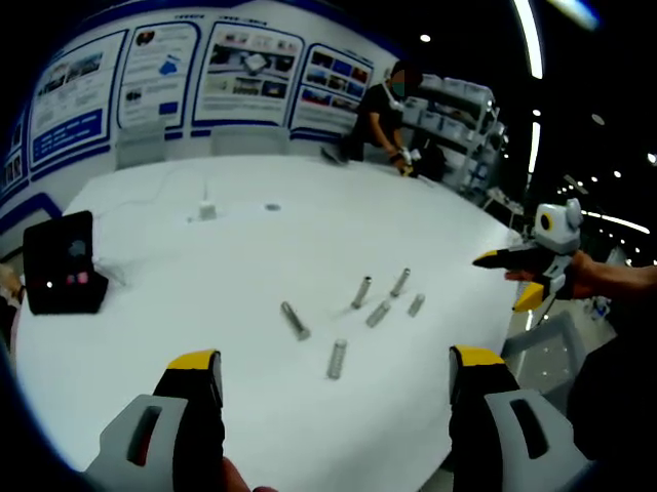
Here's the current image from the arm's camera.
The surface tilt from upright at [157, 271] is 90 deg.
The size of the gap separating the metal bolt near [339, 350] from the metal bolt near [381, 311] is 0.053 m.
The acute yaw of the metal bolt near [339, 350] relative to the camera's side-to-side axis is 78 deg.
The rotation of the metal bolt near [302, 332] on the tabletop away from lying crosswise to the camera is 52 deg.
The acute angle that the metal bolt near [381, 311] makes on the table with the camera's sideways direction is 47 deg.
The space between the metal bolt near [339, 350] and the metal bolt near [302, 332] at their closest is 0.035 m.
